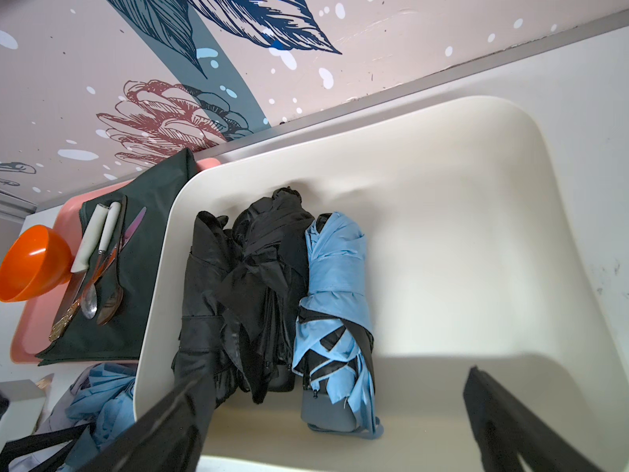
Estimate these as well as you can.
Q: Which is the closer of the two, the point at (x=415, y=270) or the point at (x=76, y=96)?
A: the point at (x=415, y=270)
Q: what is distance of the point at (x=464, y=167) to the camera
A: roughly 26.6 centimetres
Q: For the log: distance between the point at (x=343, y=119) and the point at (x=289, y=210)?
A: roughly 16.4 centimetres
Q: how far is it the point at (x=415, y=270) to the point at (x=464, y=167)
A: roughly 11.4 centimetres
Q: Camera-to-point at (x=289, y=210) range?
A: roughly 28.0 centimetres
